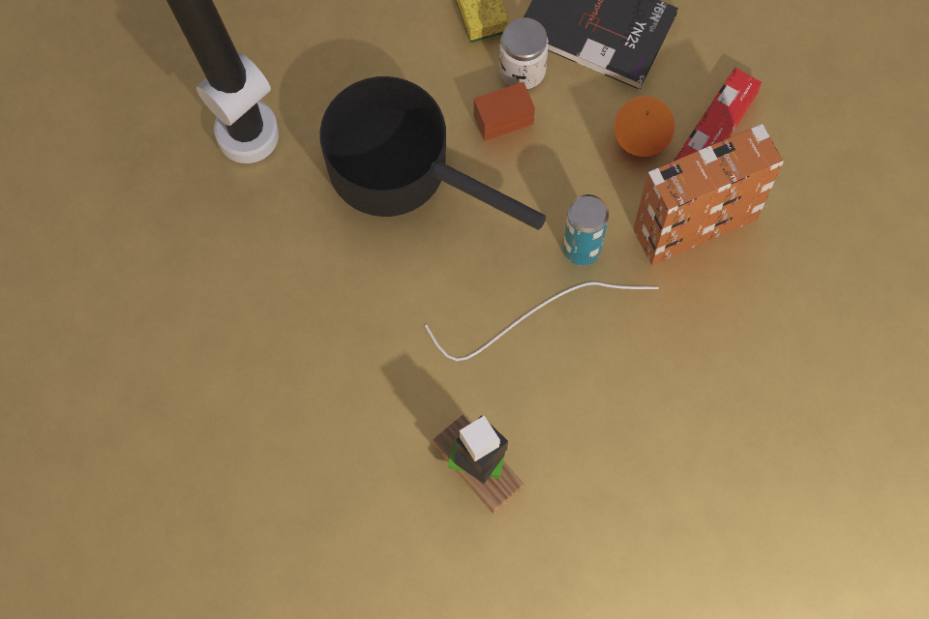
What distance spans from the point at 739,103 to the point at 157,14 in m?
0.84

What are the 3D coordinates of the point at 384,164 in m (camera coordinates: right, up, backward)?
(-0.111, 0.201, -2.295)

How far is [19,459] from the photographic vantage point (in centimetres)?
216.9

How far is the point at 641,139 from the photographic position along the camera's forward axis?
224.1 cm

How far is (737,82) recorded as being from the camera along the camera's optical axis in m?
2.29

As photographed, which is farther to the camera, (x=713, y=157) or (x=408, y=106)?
(x=408, y=106)

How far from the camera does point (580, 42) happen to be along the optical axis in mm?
2336

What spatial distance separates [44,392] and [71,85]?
0.45 meters

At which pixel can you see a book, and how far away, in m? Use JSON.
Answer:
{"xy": [606, 34], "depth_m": 2.339}

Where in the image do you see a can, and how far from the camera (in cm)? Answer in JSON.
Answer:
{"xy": [585, 229], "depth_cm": 212.6}

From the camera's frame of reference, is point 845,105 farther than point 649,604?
Yes

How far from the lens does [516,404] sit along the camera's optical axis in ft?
7.19

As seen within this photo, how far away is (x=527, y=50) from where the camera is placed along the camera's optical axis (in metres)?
2.24

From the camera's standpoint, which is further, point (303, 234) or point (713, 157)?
point (303, 234)

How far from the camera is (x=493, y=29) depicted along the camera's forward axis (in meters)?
2.34

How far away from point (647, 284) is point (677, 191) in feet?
0.69

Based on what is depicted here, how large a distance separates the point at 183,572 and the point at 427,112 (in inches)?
27.67

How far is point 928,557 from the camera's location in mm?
2124

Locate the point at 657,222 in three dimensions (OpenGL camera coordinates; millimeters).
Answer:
(250, 112, -2131)
